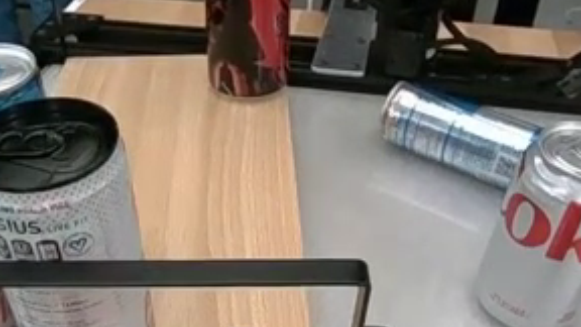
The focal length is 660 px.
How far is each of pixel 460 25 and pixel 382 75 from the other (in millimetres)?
165

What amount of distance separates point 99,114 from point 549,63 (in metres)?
0.55

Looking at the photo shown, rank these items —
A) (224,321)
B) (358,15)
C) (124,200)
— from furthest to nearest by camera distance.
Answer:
(358,15), (224,321), (124,200)

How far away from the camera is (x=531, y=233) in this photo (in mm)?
369

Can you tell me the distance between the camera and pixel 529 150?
0.37 metres

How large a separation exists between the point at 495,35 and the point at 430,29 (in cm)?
16.1

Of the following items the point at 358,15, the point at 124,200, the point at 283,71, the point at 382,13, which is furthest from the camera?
the point at 358,15

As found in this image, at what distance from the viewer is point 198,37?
0.71 metres

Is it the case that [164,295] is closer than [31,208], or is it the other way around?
[31,208]

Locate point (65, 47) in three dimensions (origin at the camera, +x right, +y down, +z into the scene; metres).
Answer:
(-0.235, -0.120, 0.680)

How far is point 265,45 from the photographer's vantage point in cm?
51.3

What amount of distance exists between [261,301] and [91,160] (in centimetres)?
18.2

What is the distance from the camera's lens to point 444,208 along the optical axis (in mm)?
510

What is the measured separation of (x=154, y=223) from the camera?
1.373 ft

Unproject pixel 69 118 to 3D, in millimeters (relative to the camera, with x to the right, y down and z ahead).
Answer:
(-79, -16, 229)

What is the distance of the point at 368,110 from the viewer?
622 mm

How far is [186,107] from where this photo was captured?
53.1 centimetres

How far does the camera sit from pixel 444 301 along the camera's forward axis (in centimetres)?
43.3

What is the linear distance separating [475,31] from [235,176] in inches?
15.82

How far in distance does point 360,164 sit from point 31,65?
1.004ft

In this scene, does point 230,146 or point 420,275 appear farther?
point 230,146

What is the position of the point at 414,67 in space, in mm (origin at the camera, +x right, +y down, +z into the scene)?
(113, -87, 630)
